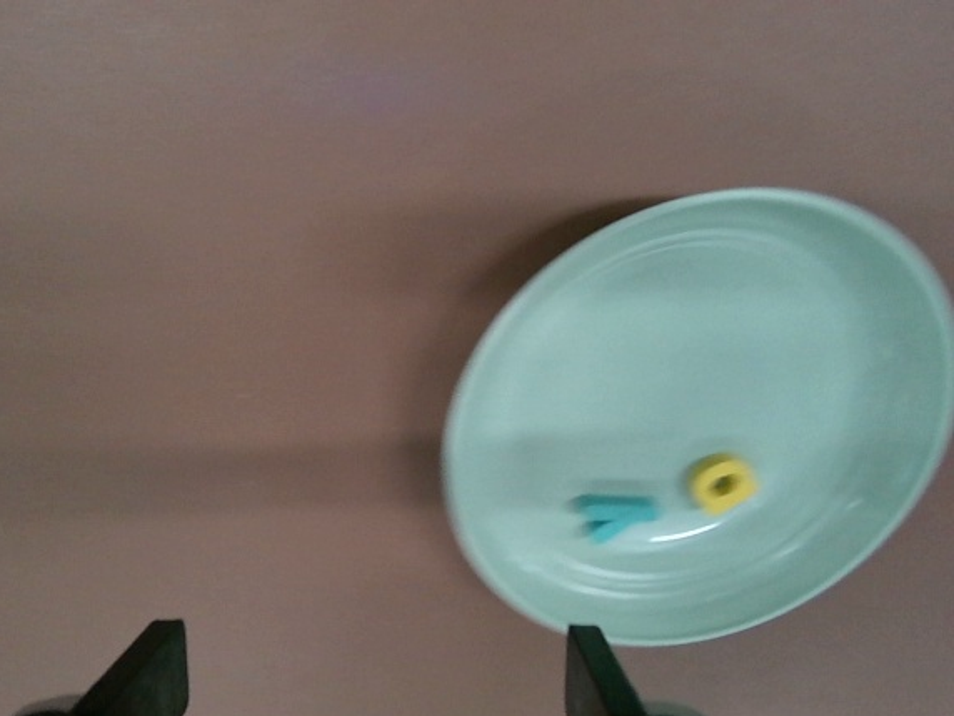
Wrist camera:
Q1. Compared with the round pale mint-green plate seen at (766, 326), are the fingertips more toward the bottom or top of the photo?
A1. bottom

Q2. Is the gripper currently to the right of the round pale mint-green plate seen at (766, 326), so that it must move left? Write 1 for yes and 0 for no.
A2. 0

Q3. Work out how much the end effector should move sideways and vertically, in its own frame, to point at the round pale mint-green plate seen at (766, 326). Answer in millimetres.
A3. 145 millimetres right, 79 millimetres up

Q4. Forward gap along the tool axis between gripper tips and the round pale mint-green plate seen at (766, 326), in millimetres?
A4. approximately 94 millimetres

